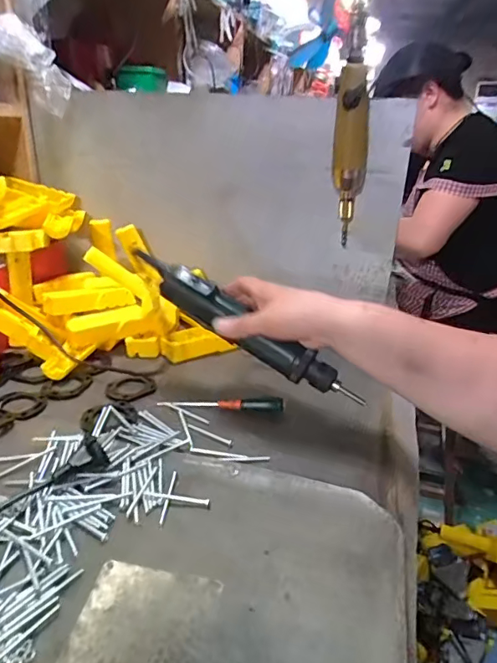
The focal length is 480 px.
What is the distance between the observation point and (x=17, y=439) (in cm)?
47.3

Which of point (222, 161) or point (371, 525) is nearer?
point (371, 525)

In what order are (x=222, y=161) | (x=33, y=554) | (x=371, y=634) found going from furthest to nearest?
(x=222, y=161)
(x=33, y=554)
(x=371, y=634)

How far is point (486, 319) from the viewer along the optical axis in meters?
1.300

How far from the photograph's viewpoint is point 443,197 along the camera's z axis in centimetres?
107.3

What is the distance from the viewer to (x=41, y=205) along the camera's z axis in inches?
28.00

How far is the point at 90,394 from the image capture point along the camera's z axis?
22.06 inches

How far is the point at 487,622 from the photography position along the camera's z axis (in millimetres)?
916

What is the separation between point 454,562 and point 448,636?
0.160m

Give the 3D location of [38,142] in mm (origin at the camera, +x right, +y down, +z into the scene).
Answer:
(-321, -289, 734)

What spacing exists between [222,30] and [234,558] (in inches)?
66.58

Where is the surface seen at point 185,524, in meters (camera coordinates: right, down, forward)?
(-0.051, 0.155, 0.386)

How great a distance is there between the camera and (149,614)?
31.2cm

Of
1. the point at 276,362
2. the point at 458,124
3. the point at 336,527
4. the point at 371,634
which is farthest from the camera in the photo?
the point at 458,124

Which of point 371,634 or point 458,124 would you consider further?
point 458,124

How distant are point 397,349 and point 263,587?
217mm

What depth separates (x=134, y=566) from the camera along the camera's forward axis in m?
0.345

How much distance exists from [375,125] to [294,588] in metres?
0.512

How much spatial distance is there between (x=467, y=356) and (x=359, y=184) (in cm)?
29.4

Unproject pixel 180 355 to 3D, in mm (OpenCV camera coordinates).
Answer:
(-90, 31, 633)

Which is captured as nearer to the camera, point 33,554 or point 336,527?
point 33,554

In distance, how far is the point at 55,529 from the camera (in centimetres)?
37.2

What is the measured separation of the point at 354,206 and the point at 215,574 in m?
0.492
